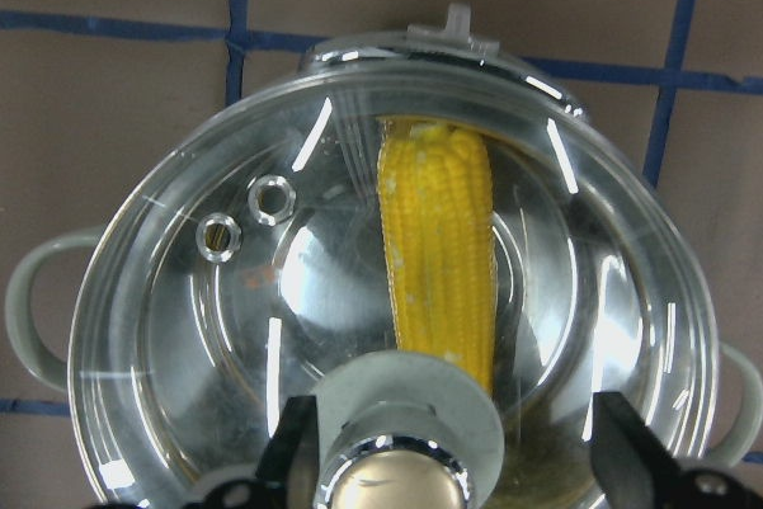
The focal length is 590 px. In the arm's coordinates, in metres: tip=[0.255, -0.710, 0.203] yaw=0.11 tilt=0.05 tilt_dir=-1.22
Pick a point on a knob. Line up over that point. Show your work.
Knob: at (400, 466)
Where the gripper would land: (445, 371)
Error right in the image ~ -0.015 m
Error up in the image ~ -0.015 m
Image right, in the arm's axes = (cos(yaw), sin(yaw)) = (cos(0.11), sin(0.11)) = (0.994, 0.110)
Image up, in the arm's axes = (-sin(yaw), cos(yaw)) = (-0.110, 0.994)
Move = error right * image right + error up * image up = -0.015 * (0.994, 0.110) + (-0.015) * (-0.110, 0.994) = (-0.013, -0.017) m
Goal = tip + move = (0.255, -0.710) + (-0.013, -0.017) = (0.242, -0.727) m
Distance to move = sqrt((-0.013)**2 + (-0.017)**2) = 0.021 m
Lined up before the move (within 0.02 m)? 0.021 >= 0.02, so no
